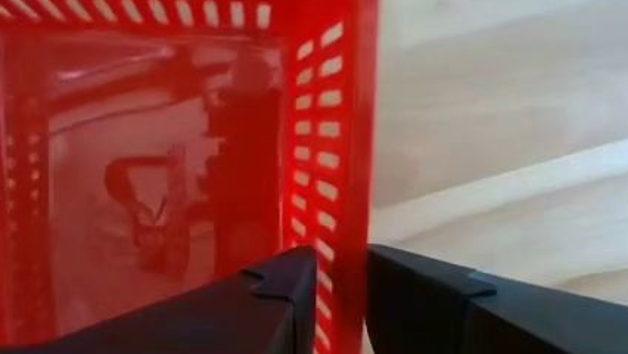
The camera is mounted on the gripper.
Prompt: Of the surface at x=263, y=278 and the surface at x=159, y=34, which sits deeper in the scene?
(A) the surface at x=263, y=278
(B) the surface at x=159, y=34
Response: (B) the surface at x=159, y=34

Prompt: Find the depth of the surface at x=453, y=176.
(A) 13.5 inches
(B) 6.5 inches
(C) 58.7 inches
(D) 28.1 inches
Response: (B) 6.5 inches

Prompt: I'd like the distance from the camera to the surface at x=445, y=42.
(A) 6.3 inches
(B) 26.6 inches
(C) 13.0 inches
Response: (A) 6.3 inches

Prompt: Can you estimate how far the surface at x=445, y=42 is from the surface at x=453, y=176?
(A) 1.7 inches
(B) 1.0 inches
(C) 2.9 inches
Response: (A) 1.7 inches

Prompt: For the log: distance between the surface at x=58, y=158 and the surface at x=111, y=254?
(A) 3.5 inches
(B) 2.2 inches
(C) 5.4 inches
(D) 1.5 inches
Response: (D) 1.5 inches

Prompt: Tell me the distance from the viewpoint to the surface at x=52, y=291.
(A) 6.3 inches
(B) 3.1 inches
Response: (A) 6.3 inches

